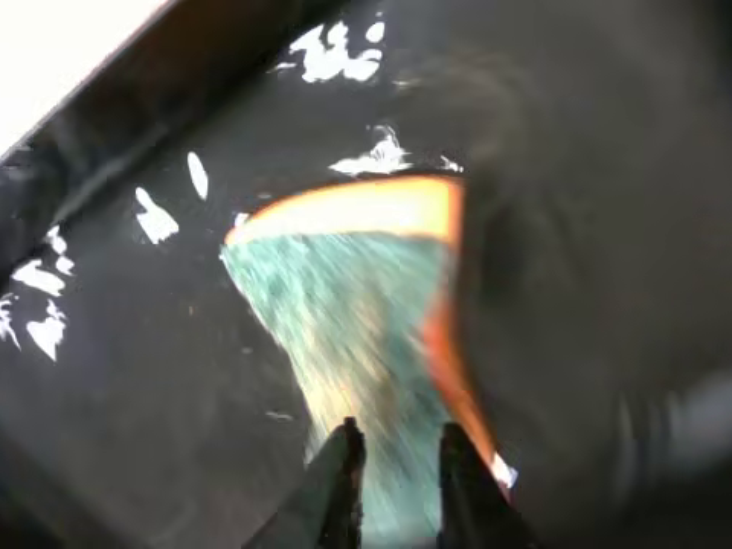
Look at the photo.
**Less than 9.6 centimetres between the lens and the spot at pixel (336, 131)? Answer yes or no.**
No

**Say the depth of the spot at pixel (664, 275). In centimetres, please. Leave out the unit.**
13.2

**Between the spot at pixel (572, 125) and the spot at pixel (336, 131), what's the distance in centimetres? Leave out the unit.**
6.1

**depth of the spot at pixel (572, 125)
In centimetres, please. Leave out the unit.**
12.3

